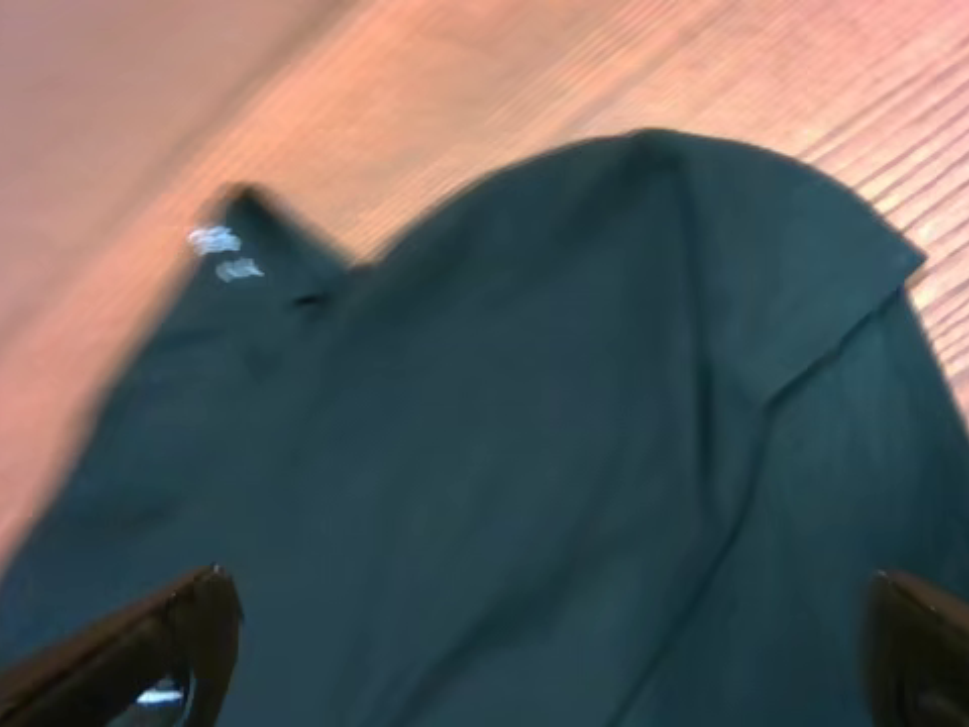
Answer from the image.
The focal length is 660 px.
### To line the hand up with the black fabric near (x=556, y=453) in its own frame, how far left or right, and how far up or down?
0.2 in to the right, then 3.9 in down

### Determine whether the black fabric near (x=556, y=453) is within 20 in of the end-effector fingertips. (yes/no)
yes

